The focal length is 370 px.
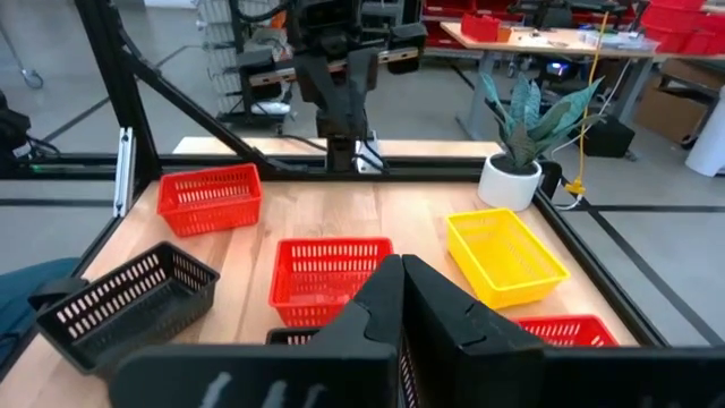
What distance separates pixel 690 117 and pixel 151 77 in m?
3.829

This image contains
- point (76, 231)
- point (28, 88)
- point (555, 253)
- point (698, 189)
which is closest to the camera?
point (555, 253)

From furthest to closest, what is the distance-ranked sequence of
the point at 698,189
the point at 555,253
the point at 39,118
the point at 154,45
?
1. the point at 154,45
2. the point at 39,118
3. the point at 698,189
4. the point at 555,253

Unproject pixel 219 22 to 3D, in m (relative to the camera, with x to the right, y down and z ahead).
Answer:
(-0.949, -1.208, 2.384)

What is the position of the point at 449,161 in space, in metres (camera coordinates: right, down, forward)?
(0.177, -0.093, 0.759)

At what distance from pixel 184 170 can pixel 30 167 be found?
266 millimetres

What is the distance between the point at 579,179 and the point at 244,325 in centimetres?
236.9

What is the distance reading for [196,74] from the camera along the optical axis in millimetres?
3580

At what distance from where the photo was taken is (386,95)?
3583 millimetres

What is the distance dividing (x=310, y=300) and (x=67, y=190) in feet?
7.230

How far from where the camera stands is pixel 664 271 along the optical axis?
5.785ft

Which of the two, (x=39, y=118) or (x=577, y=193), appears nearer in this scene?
(x=577, y=193)

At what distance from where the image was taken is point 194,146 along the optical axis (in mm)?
781

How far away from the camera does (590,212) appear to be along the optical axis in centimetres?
214.6

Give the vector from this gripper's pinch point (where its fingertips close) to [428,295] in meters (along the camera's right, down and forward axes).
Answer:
(0.003, 0.000, -0.032)

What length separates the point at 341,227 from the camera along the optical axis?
1.959ft

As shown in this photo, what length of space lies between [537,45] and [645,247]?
132.0 cm

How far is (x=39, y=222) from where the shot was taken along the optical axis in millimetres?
1784

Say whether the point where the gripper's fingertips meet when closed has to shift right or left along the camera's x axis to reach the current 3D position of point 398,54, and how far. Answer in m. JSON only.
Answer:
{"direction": "right", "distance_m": 0.025}

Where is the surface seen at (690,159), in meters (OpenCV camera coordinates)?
(2.417, -0.348, 2.682)

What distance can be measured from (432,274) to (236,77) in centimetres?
282.1

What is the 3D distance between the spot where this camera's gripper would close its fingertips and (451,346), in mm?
48

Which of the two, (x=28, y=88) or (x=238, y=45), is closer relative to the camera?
(x=238, y=45)

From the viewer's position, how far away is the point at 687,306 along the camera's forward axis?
1.591 meters

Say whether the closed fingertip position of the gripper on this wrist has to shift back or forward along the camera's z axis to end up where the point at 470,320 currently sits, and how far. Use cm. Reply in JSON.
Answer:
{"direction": "back", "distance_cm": 4.3}

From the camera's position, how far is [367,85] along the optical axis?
1.140 feet

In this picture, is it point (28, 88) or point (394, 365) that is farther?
point (28, 88)
